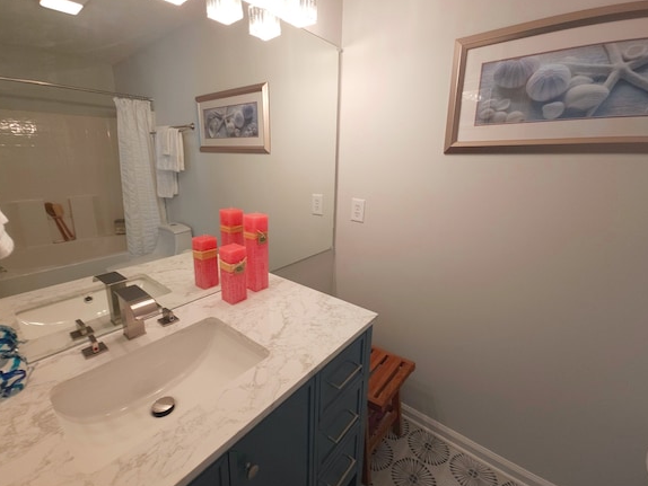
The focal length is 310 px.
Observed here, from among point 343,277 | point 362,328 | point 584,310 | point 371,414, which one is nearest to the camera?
point 362,328

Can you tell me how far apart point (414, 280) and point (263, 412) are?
1.05 m

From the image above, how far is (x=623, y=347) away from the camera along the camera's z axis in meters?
1.12

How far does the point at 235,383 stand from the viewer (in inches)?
28.9

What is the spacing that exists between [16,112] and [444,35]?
4.51 feet

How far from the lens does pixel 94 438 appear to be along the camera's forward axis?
2.26 ft

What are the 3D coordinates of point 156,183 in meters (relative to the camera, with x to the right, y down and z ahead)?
(-0.54, -0.19, 0.97)

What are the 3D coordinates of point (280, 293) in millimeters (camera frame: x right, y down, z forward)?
(-164, 187, 1155)

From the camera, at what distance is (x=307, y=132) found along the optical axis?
1.50m

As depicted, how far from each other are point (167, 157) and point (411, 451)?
1694mm

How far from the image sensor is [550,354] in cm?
126

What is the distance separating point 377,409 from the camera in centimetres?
132

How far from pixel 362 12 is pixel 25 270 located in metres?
1.56

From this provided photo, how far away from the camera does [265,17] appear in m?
1.19

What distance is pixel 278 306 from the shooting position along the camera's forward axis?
3.50 ft

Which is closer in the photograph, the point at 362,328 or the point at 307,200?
the point at 362,328

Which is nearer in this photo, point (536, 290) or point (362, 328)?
point (362, 328)

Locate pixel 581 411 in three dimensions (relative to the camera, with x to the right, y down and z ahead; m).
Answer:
(0.97, 0.63, 1.24)

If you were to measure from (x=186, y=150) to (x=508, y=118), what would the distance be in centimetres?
115

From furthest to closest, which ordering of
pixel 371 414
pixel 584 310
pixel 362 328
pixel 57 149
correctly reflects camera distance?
pixel 371 414
pixel 584 310
pixel 362 328
pixel 57 149

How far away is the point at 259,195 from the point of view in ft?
4.38

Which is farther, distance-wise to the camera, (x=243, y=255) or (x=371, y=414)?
(x=371, y=414)

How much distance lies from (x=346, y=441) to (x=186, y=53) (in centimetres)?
142
